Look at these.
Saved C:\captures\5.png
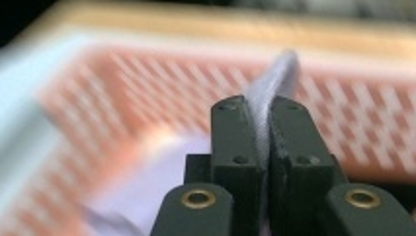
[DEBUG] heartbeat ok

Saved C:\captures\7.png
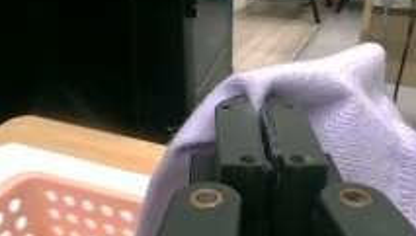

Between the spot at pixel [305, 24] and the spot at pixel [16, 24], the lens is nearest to the spot at pixel [16, 24].
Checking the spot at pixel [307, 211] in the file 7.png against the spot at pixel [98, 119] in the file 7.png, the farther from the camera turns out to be the spot at pixel [98, 119] in the file 7.png.
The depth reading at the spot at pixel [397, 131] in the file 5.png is 0.246 metres.
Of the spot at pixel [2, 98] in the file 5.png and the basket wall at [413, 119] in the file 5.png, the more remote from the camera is the spot at pixel [2, 98] in the file 5.png.
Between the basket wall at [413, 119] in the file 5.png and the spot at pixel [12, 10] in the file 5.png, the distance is 1.221 metres.
